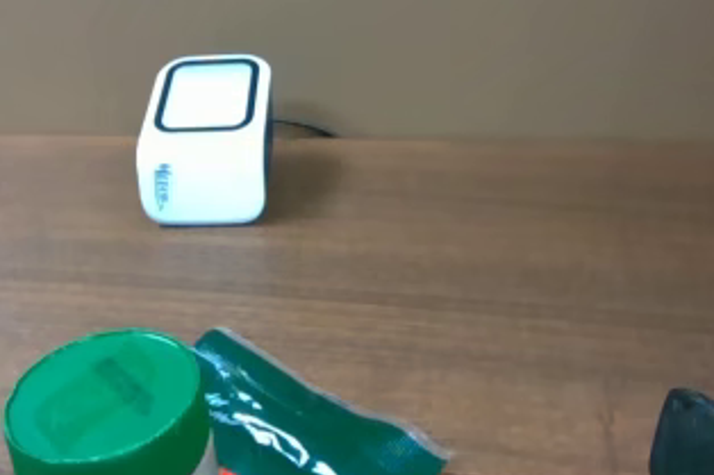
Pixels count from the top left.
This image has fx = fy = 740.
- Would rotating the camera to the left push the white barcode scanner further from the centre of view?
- no
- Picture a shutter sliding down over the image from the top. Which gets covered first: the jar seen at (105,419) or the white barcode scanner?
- the white barcode scanner
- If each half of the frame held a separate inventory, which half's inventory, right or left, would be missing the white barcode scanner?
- right
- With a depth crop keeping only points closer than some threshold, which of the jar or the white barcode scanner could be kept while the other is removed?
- the jar
